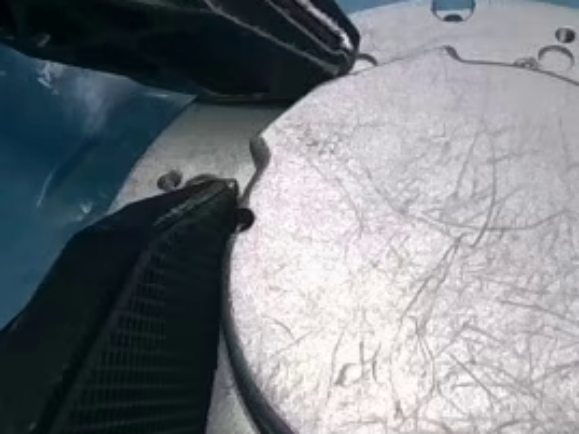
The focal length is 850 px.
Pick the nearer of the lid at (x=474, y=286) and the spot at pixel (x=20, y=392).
the spot at pixel (x=20, y=392)
